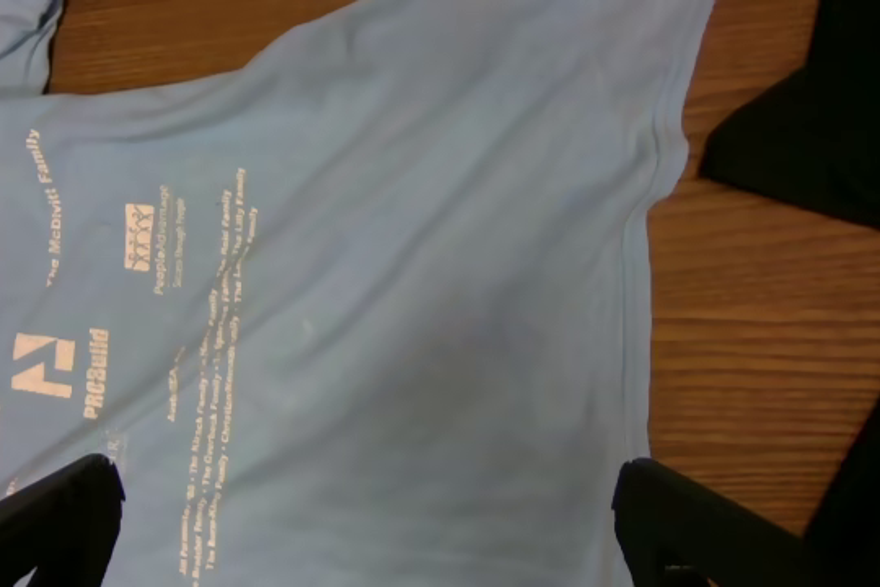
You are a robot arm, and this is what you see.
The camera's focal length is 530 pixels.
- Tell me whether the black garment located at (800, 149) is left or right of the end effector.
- Right.
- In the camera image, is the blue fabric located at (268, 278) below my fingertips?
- No.
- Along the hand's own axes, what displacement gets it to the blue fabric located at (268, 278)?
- Left 60 mm / down 51 mm / forward 214 mm.
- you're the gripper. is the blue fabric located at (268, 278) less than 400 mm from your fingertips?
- Yes.
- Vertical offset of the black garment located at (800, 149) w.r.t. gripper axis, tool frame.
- Up 26 mm.
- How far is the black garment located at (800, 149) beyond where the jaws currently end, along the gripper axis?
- 205 mm.
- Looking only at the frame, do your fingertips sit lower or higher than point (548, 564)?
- Higher.
